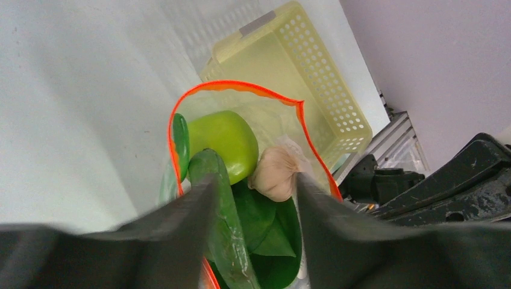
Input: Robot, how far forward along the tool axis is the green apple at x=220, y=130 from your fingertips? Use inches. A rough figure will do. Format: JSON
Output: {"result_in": 3}
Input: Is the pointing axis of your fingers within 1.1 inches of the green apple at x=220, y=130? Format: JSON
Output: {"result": false}
